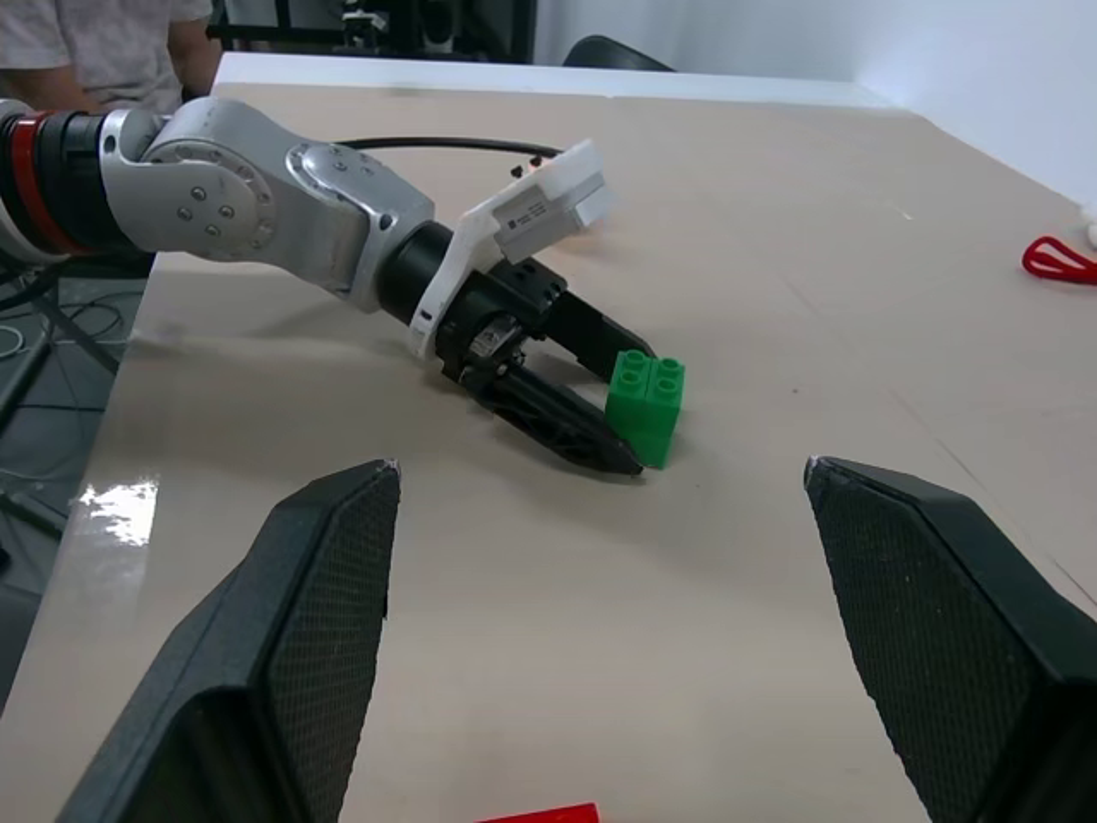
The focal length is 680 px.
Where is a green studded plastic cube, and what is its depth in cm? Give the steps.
Location: (645, 386)
Opposite edges: (632, 446), (654, 359)
Apparent size = √((654 − 632)² + (446 − 359)²) = 90 px
Physical size ≈ 3.7 cm
Distance = focal length × physical size ÷ apparent size = 680 × 3.7 ÷ 90 = 28.0 cm
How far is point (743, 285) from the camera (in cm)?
42.2
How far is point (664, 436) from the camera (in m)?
0.277
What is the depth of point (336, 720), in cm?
7.3
